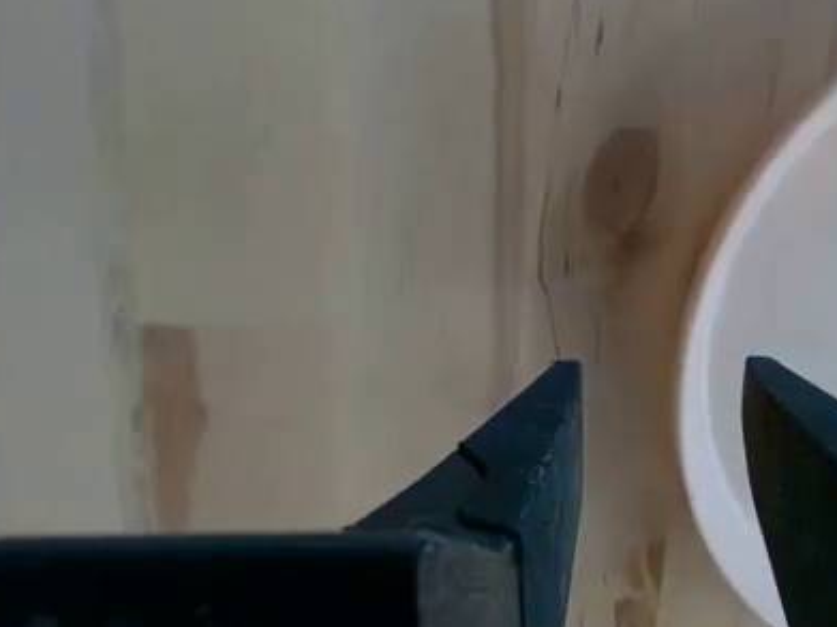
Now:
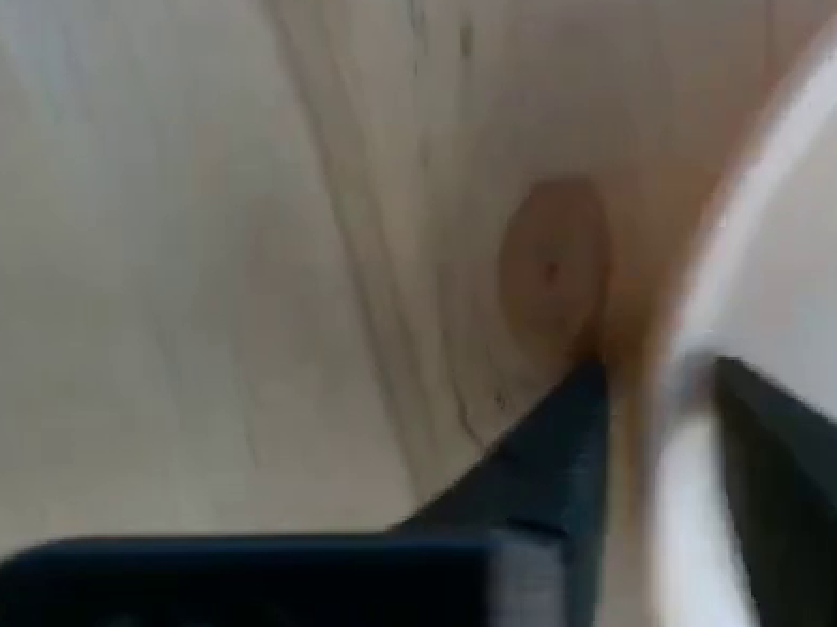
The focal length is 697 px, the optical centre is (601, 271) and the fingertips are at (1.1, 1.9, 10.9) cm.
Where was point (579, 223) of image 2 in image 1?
[640, 160]
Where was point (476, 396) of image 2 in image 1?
[551, 259]
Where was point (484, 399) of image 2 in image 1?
[556, 262]
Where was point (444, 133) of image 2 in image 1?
[573, 88]
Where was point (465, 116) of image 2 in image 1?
[588, 80]
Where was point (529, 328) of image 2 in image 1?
[596, 220]
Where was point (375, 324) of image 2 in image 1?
[502, 192]
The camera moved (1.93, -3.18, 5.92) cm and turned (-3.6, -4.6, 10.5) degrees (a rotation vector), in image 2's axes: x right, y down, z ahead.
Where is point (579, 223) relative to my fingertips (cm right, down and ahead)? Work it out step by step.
Same point in image 1: (640, 160)
Lens distortion: small
Corrected for the turn = (640, 160) rotated by (3.6, 4.6, -10.5) degrees = (672, 103)
Parallax in y = 103 - 223 = -120 px
Pixels from centre = 103 - 271 = -168 px
Depth = (focal length × move down - pixels from centre × move ahead) / parallax = (697 × (-3.18) - (-168) × 5.92) / (-120) = (-2216.46 - (-994.56)) / (-120) = -1221.9 / (-120) = 10.2 cm
Right of the camera = (x - centre x) × depth / focal length = (579 - 601) × 10.2 / 697 = -0.3 cm
Down from the camera = (y - centre y) × depth / focal length = (223 - 271) × 10.2 / 697 = -0.7 cm
From the fingertips = (right, down, depth) - fingertips = (-0.3, -0.7, 10.2) - (1.1, 1.9, 10.9) = (-1.4, -2.6, -0.7) cm
Is that point where the fingertips would close? no
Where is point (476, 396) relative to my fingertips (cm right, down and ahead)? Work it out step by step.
Same point in image 1: (551, 259)
Lens distortion: small
Corrected for the turn = (551, 259) rotated by (3.6, 4.6, -10.5) degrees = (601, 220)
Parallax in y = 220 - 396 = -176 px
Pixels from centre = 220 - 271 = -51 px
Depth = (focal length × move down - pixels from centre × move ahead) / parallax = (697 × (-3.18) - (-51) × 5.92) / (-176) = (-2216.46 - (-301.92)) / (-176) = -1914.54 / (-176) = 10.9 cm
Right of the camera = (x - centre x) × depth / focal length = (476 - 601) × 10.9 / 697 = -2.0 cm
Down from the camera = (y - centre y) × depth / focal length = (396 - 271) × 10.9 / 697 = 2.0 cm
From the fingertips = (right, down, depth) - fingertips = (-2.0, 2.0, 10.9) - (1.1, 1.9, 10.9) = (-3.1, 0.1, 0.0) cm
Is that point where the fingertips would close? maybe
